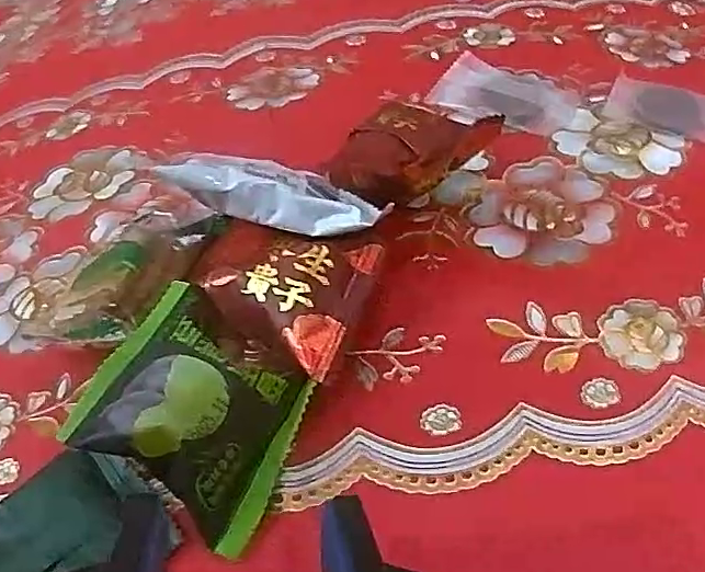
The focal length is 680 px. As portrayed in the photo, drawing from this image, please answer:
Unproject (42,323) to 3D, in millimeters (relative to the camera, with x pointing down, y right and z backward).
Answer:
(14, -124, -251)

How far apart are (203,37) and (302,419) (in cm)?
28.2

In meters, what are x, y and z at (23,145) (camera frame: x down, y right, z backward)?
(-0.085, -0.185, -0.350)

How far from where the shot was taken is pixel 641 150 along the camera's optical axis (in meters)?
0.266

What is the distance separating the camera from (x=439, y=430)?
198 millimetres

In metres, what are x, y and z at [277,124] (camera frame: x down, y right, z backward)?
(-0.077, -0.034, -0.314)

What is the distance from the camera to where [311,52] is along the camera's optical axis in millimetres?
358

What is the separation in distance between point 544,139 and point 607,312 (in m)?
0.094

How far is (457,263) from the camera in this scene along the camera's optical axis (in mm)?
240

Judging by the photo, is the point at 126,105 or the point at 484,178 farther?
the point at 126,105

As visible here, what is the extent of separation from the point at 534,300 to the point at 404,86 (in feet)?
0.475

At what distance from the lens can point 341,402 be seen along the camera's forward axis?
0.209 m

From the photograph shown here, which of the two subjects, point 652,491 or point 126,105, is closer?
point 652,491

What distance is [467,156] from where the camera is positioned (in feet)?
0.775

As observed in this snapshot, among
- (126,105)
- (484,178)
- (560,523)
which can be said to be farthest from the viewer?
(126,105)

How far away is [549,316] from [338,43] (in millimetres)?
213

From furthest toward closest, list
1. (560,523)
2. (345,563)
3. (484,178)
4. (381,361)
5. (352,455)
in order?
1. (484,178)
2. (381,361)
3. (352,455)
4. (560,523)
5. (345,563)

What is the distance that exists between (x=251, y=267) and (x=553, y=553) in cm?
12.6

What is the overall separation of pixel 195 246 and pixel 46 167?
6.16 inches

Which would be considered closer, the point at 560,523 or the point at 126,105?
the point at 560,523

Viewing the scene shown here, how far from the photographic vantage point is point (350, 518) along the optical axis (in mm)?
104

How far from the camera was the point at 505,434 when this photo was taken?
193 mm

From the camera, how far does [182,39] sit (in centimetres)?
39.7
